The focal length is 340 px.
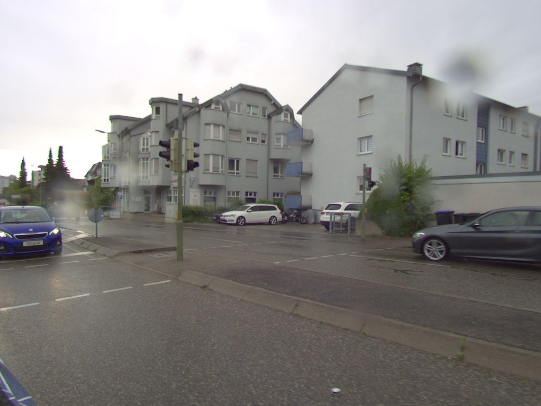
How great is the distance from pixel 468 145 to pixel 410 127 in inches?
261

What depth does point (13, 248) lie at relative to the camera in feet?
29.1

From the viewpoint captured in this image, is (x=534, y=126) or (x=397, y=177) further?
(x=534, y=126)

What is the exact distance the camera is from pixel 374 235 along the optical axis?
15.3 m

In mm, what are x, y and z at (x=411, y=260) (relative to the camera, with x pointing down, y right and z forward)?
(2565, 6531, 15765)

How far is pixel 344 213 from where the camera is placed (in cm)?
1790

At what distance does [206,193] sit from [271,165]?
8.34m

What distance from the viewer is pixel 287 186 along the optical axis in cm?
3735

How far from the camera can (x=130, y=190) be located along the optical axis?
38.4 m

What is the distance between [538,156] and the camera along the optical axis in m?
31.9

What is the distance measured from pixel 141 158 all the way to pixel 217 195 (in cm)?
1075

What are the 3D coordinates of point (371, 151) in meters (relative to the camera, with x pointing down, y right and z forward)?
(-3.39, 6.78, 22.72)

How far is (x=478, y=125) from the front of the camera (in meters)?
25.2

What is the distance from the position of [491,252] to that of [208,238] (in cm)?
1094

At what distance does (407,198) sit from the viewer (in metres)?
15.6

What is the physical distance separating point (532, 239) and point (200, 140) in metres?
27.7

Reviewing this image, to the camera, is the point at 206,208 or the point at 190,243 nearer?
the point at 190,243

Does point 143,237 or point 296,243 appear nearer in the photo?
point 296,243

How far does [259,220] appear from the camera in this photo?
78.0ft

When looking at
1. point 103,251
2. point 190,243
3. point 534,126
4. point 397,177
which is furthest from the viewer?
point 534,126

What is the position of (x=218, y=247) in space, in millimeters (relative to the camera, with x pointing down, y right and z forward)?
(1513, -1818, 11684)

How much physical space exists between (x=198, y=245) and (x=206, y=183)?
63.9 ft

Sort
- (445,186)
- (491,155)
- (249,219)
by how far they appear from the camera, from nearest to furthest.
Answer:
1. (445,186)
2. (249,219)
3. (491,155)
